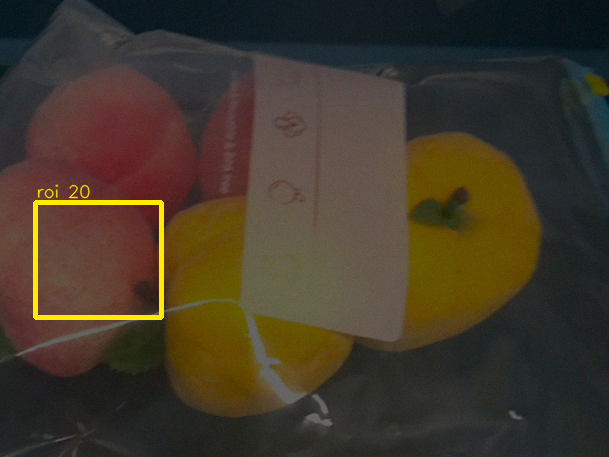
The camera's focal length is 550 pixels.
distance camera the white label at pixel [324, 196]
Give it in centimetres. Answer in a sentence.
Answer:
The distance between the lens and the white label at pixel [324, 196] is 17.9 cm.
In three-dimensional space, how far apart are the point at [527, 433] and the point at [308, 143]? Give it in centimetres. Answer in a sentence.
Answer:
In the real scene, the point at [527, 433] and the point at [308, 143] are separated by 12.2 cm, point to point.
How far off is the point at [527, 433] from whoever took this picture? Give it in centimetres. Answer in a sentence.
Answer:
The camera is separated from the point at [527, 433] by 21.8 cm.
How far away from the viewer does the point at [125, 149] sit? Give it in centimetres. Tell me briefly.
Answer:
The point at [125, 149] sits 20.7 cm from the camera.
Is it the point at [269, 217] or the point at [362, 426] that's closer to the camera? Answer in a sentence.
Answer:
In the depth comparison of the point at [269, 217] and the point at [362, 426], the closer one is the point at [269, 217].
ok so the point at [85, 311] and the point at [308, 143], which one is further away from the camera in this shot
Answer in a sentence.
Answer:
Comparing the point at [308, 143] and the point at [85, 311], the more distant object is the point at [308, 143].
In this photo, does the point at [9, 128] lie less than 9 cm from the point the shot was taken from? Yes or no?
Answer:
no
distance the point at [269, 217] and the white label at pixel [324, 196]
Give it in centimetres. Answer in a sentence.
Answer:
Taking depth into account, the point at [269, 217] and the white label at pixel [324, 196] are 1.8 cm apart.
